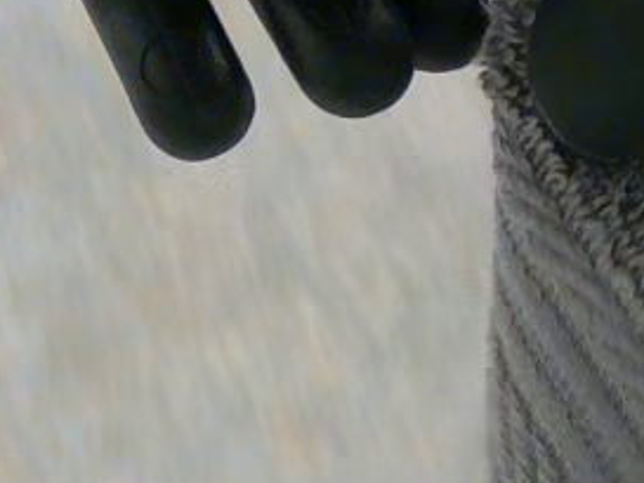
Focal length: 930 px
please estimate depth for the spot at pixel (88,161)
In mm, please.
575 millimeters
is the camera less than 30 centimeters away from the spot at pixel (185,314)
no
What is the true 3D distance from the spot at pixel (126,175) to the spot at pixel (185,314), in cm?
9.1 centimeters
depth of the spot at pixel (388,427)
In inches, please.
23.5 inches
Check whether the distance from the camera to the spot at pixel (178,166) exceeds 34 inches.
no
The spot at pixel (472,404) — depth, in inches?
23.4 inches
